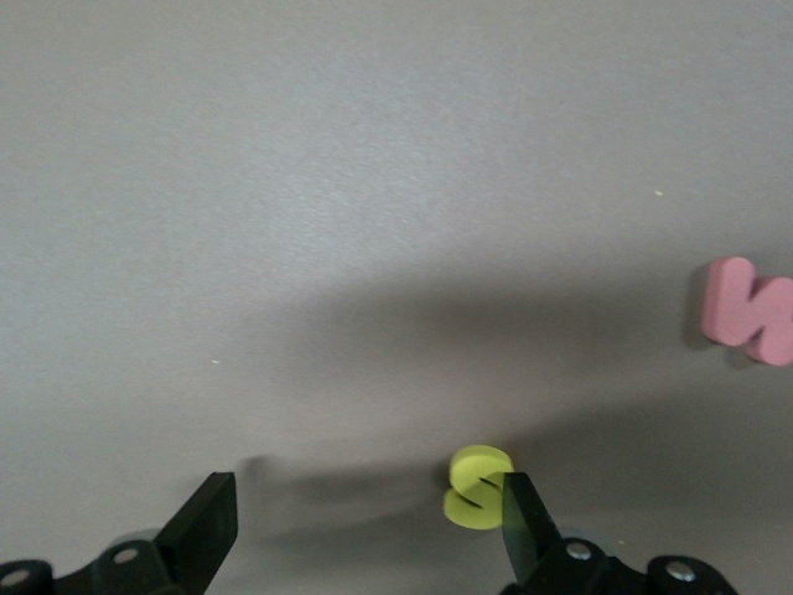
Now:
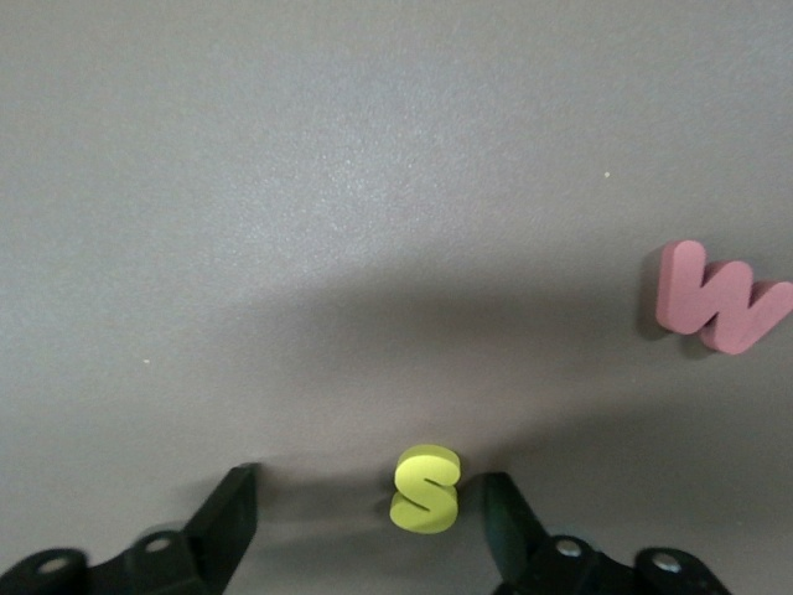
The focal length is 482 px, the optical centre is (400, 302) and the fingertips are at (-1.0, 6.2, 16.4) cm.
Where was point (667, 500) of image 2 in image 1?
[705, 499]
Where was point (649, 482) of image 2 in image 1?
[689, 482]
